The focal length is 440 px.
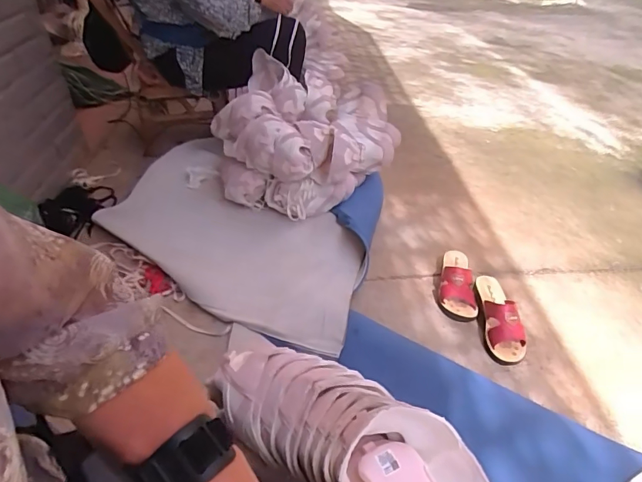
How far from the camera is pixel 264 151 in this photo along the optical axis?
1149 millimetres

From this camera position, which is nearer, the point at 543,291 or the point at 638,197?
the point at 543,291

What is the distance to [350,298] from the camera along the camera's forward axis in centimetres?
101.3

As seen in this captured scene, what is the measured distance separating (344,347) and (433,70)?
6.478 feet

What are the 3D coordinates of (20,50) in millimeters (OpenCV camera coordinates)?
(-771, -489, 1191)

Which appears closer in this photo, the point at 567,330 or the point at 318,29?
the point at 567,330

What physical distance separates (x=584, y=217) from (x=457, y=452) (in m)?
1.126

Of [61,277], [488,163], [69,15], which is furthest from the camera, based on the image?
[69,15]

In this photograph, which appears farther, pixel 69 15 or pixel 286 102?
pixel 69 15

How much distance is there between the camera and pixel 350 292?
103.2cm

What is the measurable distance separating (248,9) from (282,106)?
278mm

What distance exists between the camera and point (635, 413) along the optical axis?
33.00 inches

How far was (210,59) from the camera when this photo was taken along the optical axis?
138.0 cm

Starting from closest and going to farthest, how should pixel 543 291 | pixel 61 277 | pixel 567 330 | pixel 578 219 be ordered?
1. pixel 61 277
2. pixel 567 330
3. pixel 543 291
4. pixel 578 219

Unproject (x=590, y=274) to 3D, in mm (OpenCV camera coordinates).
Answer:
(709, 88, 1131)

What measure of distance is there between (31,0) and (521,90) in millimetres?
2024

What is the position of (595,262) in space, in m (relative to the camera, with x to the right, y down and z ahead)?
(0.745, 0.058, 1.164)

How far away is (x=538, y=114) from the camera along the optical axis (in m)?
1.952

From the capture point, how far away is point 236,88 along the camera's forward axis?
1451 mm

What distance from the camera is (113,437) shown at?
28.1 cm

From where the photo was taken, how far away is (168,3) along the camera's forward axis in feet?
4.170

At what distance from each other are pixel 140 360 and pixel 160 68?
1.331 meters

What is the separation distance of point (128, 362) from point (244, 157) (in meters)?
0.999
